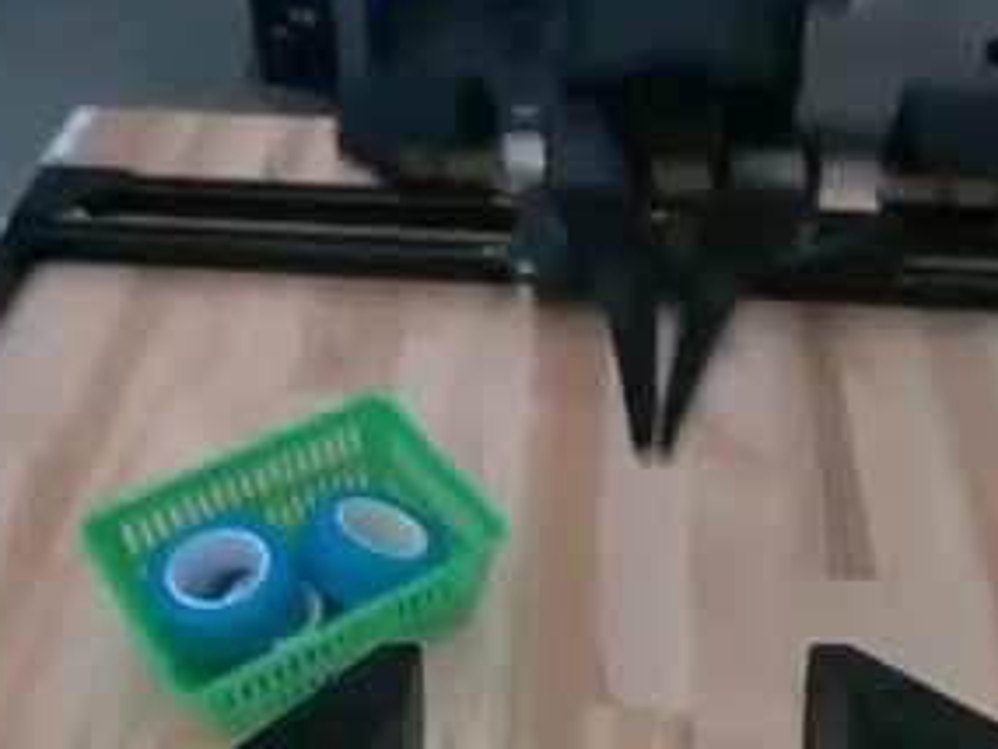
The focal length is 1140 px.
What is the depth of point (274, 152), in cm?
79.0
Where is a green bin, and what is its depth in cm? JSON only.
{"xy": [439, 568], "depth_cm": 47.3}
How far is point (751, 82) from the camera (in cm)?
28.9
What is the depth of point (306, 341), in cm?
65.5
